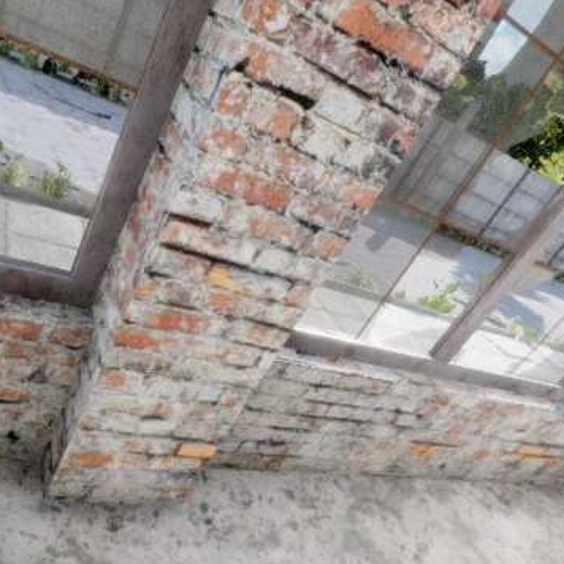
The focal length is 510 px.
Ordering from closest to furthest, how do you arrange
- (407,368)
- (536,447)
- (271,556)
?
(271,556) < (407,368) < (536,447)

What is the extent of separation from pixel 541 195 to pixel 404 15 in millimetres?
26749

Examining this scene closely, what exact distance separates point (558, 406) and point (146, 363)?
2971 mm

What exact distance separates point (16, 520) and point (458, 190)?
912 inches

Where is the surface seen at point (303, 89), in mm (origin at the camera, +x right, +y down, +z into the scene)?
(42, -477, 1329)

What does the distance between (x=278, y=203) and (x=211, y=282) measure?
307mm

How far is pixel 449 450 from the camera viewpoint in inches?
126

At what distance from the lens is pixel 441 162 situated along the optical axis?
2015 centimetres

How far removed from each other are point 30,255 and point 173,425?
14.4 feet

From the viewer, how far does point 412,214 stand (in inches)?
848

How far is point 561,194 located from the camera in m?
2.53

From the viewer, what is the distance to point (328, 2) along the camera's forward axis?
1241mm

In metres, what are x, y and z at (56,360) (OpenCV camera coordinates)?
(-0.81, 0.28, 1.69)

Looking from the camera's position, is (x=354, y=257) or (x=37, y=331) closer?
(x=37, y=331)

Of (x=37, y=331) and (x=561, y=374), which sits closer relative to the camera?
(x=37, y=331)

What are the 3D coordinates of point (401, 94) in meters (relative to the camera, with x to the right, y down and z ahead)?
(0.31, -0.50, 1.46)

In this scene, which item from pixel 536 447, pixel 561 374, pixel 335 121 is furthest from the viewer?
pixel 561 374

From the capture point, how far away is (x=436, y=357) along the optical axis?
9.25 ft

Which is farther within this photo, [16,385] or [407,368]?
[407,368]

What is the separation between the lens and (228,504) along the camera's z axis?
226cm

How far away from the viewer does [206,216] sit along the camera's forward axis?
141cm

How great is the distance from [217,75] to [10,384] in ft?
4.08

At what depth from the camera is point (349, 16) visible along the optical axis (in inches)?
50.4
